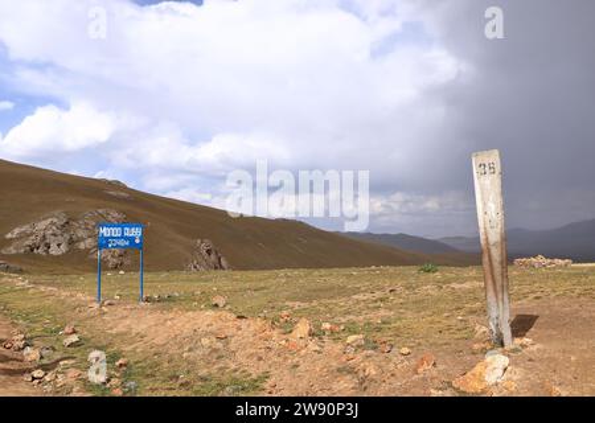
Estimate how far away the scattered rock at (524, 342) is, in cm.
996.5
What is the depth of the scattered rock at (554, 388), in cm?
773.8
